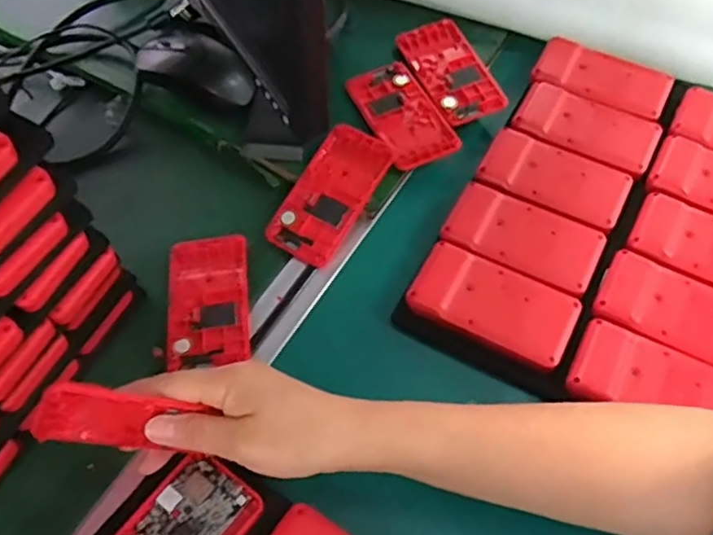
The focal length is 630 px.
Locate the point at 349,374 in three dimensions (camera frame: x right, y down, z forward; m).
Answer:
(-0.005, 0.083, 0.487)

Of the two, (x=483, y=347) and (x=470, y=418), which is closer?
(x=470, y=418)

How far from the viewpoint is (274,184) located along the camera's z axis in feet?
1.802

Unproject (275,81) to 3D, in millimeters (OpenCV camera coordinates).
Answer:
(-58, -134, 462)

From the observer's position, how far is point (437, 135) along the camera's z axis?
1.806ft

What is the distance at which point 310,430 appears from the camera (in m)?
0.356

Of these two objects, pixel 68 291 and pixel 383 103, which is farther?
pixel 383 103

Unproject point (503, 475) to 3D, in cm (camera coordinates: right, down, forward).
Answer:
(8.5, 12.0, 36.0)

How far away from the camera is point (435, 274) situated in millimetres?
478

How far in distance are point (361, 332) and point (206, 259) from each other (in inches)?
5.59

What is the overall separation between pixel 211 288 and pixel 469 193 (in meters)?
0.220

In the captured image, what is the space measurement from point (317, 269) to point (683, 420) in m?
0.281

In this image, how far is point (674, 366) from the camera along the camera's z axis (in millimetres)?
440

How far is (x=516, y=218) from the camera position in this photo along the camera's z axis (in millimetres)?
501

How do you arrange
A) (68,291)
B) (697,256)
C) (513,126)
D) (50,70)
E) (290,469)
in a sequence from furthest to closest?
(50,70) > (513,126) > (697,256) > (68,291) > (290,469)

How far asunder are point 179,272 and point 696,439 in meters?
0.387

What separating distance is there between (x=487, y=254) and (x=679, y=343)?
0.496 feet

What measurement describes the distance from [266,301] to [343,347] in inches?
2.80

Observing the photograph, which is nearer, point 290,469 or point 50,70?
point 290,469

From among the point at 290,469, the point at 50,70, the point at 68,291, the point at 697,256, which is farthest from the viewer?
the point at 50,70

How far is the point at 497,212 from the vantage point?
1.652ft

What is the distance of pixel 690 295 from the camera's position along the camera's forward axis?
46.6cm

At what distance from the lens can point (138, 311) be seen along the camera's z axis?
1.663 feet
